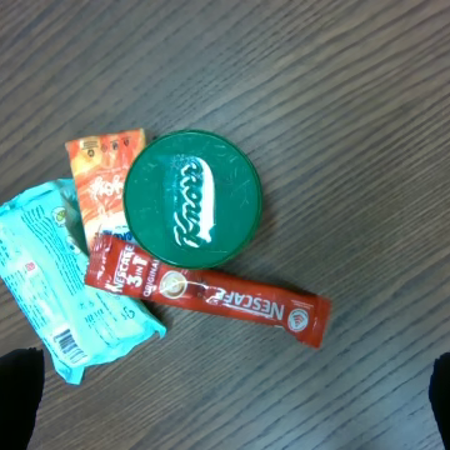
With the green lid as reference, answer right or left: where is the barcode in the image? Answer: left
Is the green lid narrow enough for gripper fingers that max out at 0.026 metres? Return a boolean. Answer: false
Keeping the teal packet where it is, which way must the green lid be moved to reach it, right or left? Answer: left
